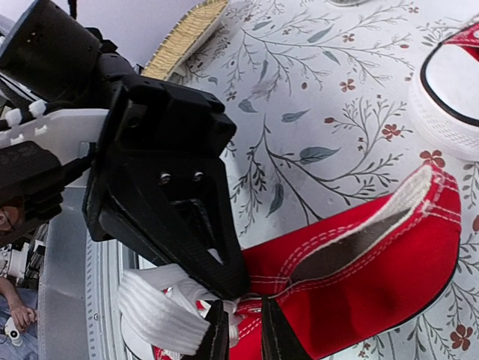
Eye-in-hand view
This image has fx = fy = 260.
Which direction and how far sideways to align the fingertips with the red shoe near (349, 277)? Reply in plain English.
5 centimetres right to line up with the red shoe near (349, 277).
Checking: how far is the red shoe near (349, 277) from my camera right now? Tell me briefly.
10 centimetres or so.
